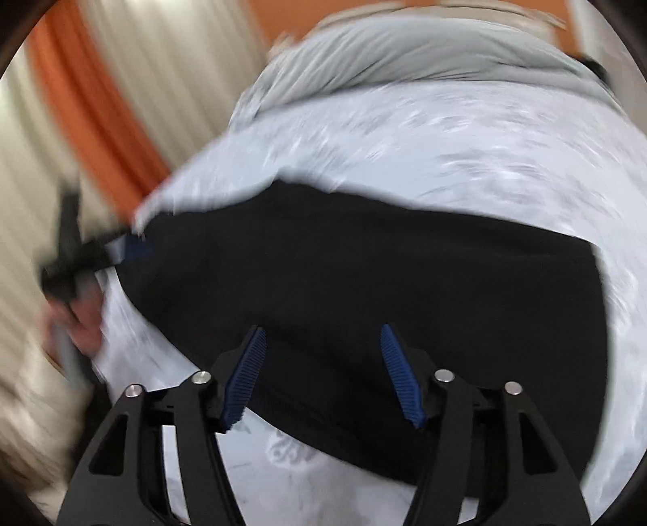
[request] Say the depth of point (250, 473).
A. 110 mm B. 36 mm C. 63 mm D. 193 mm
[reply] A
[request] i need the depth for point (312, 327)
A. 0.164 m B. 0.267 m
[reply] A
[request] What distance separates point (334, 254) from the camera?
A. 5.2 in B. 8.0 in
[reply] B
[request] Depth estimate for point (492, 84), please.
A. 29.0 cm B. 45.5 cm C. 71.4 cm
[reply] B
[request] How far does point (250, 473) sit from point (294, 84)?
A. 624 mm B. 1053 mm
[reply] B
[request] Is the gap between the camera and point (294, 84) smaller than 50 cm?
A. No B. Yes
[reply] A
